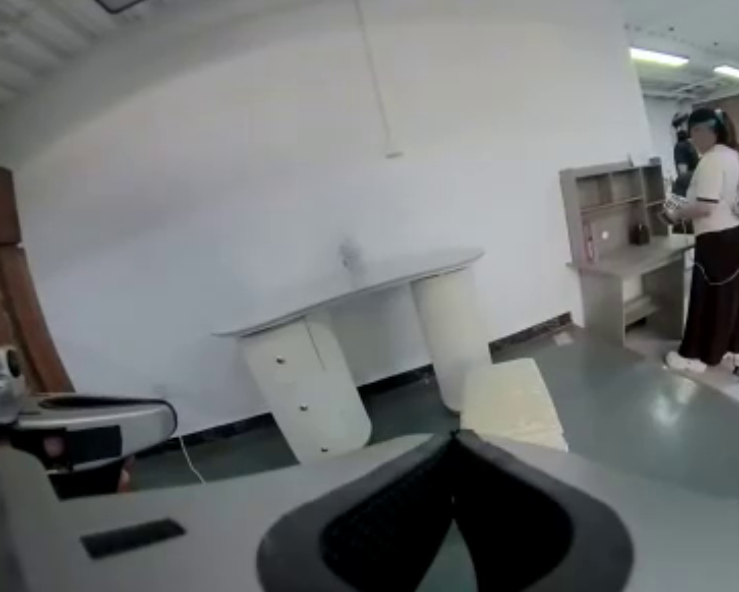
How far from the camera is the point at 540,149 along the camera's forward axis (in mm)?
1490

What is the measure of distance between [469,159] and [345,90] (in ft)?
2.452

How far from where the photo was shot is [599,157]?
4.914 feet

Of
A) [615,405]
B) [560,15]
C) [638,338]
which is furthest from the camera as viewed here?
[638,338]

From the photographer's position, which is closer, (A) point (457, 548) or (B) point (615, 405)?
(A) point (457, 548)

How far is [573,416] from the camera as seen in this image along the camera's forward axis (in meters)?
1.036

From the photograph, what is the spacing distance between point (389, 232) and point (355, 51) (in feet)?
3.226

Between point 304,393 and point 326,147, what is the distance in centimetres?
114.4

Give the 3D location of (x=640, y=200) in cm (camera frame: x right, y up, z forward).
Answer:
(177.8, 65.1, 148.0)

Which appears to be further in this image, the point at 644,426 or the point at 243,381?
the point at 243,381

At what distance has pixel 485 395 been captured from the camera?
2.699 feet

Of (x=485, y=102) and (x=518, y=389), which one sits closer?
(x=518, y=389)

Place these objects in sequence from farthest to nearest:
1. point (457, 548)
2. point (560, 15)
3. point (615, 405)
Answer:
point (560, 15) > point (615, 405) > point (457, 548)

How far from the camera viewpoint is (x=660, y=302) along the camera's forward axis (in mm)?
1527

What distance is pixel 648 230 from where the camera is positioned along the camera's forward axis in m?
1.487

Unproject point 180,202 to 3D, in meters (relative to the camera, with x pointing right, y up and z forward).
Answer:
(-0.995, 0.459, 1.523)

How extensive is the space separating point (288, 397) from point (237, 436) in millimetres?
891

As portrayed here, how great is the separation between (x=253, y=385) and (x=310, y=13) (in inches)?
79.92

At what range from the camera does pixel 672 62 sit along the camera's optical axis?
167.0cm

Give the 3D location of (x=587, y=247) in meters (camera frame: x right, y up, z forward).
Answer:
(1.267, 0.287, 1.493)

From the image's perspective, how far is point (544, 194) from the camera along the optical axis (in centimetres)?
155.2

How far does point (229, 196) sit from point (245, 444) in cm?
132.6

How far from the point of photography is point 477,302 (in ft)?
4.082
